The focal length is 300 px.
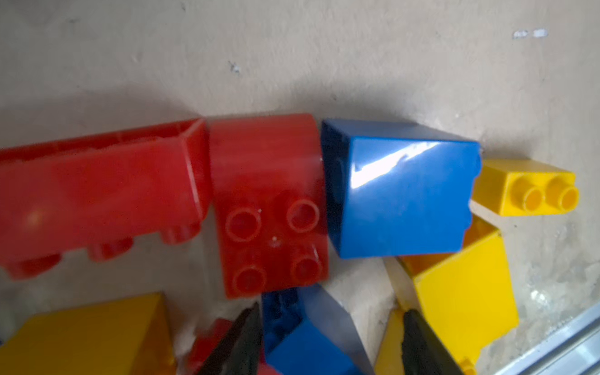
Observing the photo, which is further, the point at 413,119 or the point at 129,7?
the point at 413,119

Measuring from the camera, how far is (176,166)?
7.1 centimetres

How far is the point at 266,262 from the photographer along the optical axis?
92 mm

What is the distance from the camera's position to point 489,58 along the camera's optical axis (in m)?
0.105

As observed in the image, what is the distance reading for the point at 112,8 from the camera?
8.6 cm

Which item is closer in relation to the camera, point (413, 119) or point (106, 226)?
point (106, 226)

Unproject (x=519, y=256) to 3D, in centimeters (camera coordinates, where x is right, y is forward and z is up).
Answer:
(10.3, 13.5, -3.0)

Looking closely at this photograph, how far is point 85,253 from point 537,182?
153 mm

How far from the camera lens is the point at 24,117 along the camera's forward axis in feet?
0.304

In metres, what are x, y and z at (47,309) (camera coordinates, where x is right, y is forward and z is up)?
(-0.079, 0.111, -0.036)

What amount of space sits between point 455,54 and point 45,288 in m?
0.156

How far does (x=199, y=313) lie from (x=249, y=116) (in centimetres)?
6.9

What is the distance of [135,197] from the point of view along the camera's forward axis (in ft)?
0.236

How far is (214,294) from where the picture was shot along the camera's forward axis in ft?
0.386

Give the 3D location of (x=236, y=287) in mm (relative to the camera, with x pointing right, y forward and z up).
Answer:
(-17, 91, -26)

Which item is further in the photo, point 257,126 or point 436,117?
point 436,117

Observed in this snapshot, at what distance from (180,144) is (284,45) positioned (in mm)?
47

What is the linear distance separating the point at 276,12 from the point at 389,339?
0.124 m

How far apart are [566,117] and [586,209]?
4.8 cm

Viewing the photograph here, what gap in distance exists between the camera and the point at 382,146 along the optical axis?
76 millimetres

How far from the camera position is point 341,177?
3.26 inches
